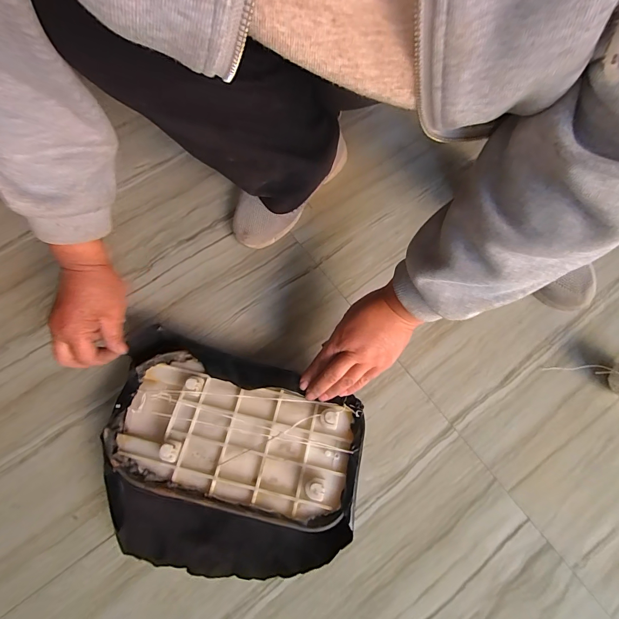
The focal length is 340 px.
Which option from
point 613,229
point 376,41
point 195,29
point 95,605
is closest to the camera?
point 195,29

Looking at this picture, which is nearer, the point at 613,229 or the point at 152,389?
the point at 613,229

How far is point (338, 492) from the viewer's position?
374 millimetres

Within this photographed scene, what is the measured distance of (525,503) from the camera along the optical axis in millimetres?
400

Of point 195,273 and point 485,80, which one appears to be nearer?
point 485,80

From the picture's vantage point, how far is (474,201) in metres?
0.260

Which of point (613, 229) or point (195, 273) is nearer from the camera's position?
point (613, 229)

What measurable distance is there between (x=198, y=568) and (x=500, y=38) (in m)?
0.516

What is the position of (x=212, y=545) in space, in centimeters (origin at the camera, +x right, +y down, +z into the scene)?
(-11.1, 26.9, 39.1)

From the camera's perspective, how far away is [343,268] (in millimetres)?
513

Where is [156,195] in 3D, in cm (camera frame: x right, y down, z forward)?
(-25.7, -19.1, 57.6)

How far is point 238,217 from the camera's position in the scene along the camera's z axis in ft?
1.689

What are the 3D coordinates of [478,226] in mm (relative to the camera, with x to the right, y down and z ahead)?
(127, -62, 256)

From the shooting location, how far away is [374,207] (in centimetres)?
55.4

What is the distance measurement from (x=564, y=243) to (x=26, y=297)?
0.652m

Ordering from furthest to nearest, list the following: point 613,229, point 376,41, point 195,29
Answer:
point 613,229
point 376,41
point 195,29

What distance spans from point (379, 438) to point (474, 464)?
116 millimetres

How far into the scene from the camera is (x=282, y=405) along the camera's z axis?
0.411m

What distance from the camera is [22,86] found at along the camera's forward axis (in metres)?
0.251

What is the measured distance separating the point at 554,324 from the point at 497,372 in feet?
0.371

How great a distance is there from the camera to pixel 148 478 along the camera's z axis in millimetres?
375

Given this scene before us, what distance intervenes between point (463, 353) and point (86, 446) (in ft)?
1.648
